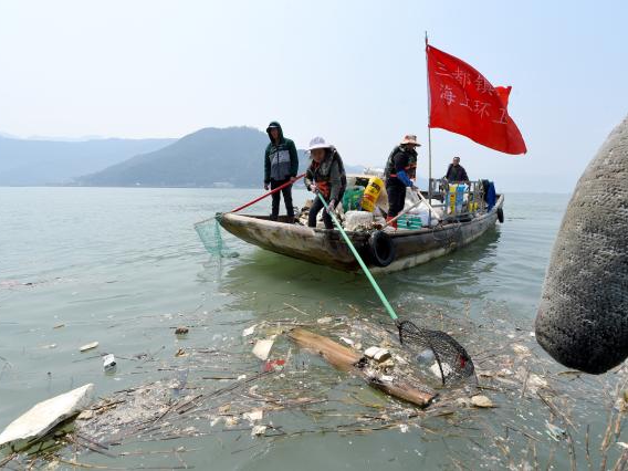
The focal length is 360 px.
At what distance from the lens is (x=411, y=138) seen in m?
7.52

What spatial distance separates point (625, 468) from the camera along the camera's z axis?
2.48 metres

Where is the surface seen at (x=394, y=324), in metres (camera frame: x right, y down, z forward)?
(1.06, 1.19, 4.90)

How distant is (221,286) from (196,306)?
3.82ft

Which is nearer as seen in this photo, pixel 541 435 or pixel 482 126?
pixel 541 435

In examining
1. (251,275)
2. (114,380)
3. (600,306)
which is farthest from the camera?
(251,275)

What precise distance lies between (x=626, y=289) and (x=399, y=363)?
286cm

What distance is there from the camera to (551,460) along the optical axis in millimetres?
2516

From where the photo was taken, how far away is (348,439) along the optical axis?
8.80 feet

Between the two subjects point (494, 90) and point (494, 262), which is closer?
point (494, 90)

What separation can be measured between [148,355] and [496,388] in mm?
3571

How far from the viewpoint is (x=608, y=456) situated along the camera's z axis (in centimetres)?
266

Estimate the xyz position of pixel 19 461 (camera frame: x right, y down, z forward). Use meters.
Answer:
(-1.99, 1.52, 2.38)

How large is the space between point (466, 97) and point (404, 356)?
6.36 m

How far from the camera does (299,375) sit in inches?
139

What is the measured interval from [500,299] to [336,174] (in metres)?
3.58

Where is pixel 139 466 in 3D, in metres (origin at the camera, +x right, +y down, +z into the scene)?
(-1.15, 1.53, 2.36)

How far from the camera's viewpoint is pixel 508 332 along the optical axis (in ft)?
15.9

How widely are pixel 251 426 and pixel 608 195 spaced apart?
8.79 feet

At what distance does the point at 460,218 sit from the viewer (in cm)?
1015

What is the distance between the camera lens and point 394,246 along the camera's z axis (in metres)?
6.45

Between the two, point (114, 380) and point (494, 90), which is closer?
point (114, 380)

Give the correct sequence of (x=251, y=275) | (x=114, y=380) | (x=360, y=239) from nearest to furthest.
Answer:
(x=114, y=380) < (x=360, y=239) < (x=251, y=275)
